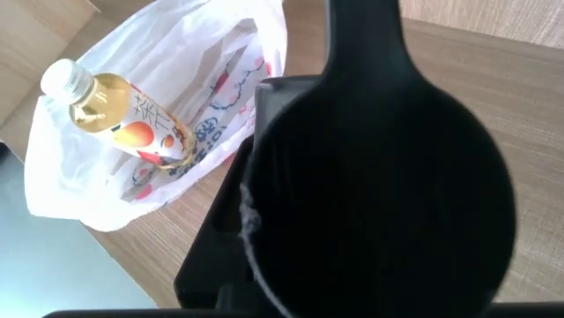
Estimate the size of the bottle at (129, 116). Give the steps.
True size ≈ 18.1 cm
Edges: (44, 74), (192, 148)
Size in pixels = √((192 − 44)² + (148 − 74)²) = 165 px
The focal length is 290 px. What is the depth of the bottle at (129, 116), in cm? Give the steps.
Distance = focal length × true size ÷ size in pixels = 290 × 18.1 ÷ 165 = 31.8 cm
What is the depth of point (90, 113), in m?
0.281
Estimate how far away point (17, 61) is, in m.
0.566
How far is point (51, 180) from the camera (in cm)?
32.7
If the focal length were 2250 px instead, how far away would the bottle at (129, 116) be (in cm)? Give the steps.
Distance = focal length × true size ÷ size in pixels = 2250 × 18.1 ÷ 165 = 246.8 cm
